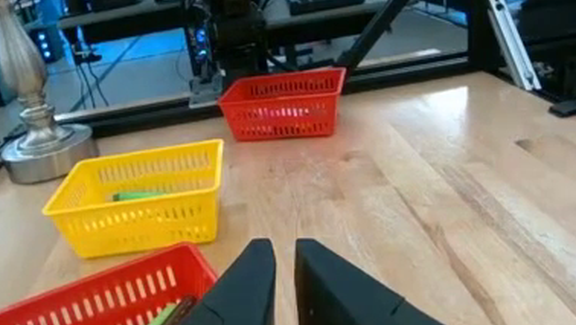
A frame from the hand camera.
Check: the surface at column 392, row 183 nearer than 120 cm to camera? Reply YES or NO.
YES
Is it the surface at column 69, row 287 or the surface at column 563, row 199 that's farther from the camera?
the surface at column 563, row 199
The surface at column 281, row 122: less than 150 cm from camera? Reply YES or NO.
YES
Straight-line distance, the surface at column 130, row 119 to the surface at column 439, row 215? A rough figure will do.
50 cm
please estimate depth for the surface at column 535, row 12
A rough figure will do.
87 cm
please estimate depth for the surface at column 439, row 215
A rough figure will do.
43 cm
